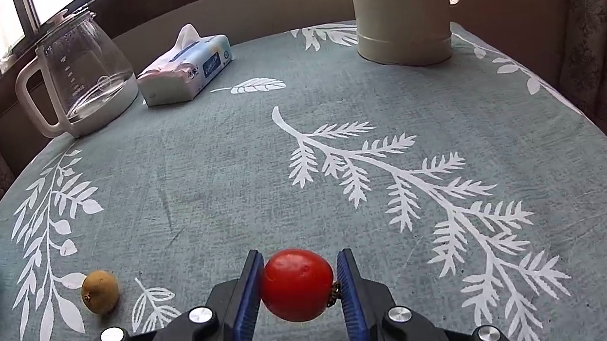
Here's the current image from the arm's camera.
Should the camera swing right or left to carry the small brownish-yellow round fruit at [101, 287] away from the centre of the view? right
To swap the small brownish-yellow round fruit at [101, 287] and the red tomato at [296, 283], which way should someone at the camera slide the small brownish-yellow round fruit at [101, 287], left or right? right
